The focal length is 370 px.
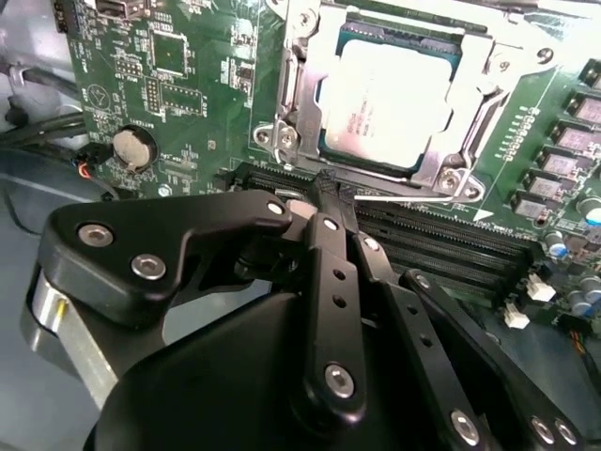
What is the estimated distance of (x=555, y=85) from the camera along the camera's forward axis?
127 millimetres

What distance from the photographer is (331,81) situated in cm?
13.9

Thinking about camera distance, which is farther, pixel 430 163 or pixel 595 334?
pixel 595 334

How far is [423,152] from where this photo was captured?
0.147m

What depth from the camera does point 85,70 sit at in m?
0.173

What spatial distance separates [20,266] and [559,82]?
23.6 cm

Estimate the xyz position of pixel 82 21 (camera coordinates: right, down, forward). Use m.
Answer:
(-0.093, -0.087, 0.159)

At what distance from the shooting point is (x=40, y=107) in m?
0.213

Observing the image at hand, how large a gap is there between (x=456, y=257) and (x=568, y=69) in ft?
0.288

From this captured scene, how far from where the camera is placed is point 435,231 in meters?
0.172

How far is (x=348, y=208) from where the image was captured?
143 millimetres

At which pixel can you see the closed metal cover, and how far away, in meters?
(299, 89), 0.145 meters

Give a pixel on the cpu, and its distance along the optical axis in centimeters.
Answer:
[385, 104], 13.8 centimeters

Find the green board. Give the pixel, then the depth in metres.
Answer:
(189,123), 0.175 metres

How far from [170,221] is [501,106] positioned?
0.119 m

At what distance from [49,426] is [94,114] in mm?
139

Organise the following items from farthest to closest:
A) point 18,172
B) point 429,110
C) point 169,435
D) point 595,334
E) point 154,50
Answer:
point 18,172 → point 595,334 → point 154,50 → point 429,110 → point 169,435

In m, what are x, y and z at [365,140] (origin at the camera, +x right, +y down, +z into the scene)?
(0.027, -0.033, 0.148)

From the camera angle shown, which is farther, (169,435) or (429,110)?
(429,110)

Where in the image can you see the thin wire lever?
[413, 197]

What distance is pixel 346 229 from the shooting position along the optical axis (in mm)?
128
